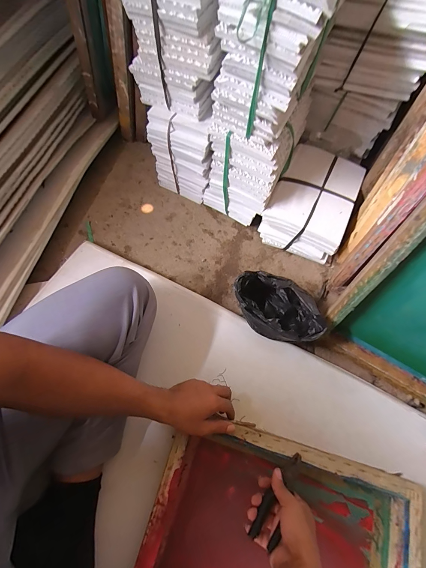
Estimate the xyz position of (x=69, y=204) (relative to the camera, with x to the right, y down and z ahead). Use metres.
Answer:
(-0.383, -0.213, 0.703)

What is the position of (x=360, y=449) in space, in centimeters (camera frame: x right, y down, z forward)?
(29.3, 33.0, 52.6)

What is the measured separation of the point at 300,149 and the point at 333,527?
0.843 meters

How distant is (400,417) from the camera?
0.550 m

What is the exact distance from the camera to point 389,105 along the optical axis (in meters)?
0.614

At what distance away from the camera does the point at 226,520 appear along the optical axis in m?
0.472

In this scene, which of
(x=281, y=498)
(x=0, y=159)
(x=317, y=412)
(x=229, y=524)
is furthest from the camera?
(x=0, y=159)

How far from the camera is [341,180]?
68.1 cm

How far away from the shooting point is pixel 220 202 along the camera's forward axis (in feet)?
2.313

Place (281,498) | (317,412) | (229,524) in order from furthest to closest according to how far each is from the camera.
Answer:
(317,412) > (229,524) > (281,498)

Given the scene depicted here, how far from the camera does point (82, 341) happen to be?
0.432 meters

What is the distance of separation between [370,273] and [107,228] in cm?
63.4

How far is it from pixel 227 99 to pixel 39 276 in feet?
1.900

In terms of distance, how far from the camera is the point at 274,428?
1.751 feet

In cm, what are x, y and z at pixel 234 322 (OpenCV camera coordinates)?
(5.0, 9.0, 61.3)

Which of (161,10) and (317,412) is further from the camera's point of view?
(317,412)

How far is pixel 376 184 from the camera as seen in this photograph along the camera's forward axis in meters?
0.623

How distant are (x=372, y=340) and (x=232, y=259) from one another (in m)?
0.375

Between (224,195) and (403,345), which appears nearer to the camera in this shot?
(403,345)

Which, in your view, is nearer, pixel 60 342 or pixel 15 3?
pixel 60 342

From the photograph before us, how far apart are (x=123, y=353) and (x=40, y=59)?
0.754 meters

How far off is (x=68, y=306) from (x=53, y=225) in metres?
0.342

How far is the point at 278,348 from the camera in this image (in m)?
0.586
